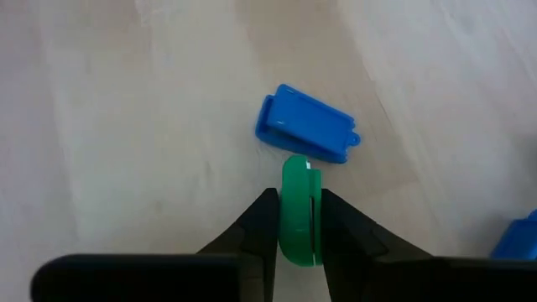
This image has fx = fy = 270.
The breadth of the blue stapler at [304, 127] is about 0.8 inches.
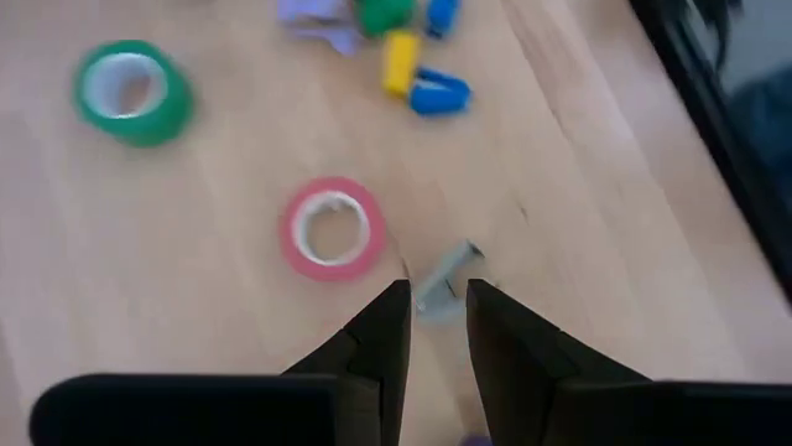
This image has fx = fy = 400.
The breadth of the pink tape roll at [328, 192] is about 2.4 inches.
